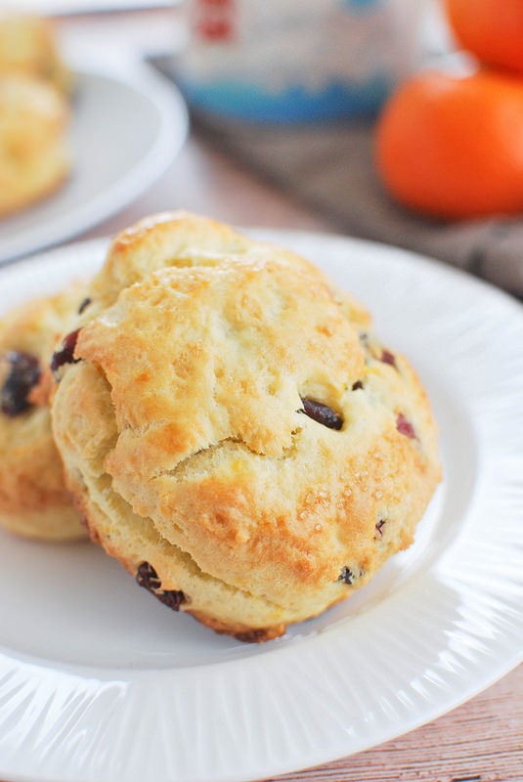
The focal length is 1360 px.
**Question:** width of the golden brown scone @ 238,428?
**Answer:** 0.074 m

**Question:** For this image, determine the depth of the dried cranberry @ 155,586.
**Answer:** 0.237 m

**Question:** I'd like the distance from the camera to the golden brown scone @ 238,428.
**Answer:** 0.232 m

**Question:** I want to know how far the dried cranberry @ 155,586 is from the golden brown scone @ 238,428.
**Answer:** 0.031 m

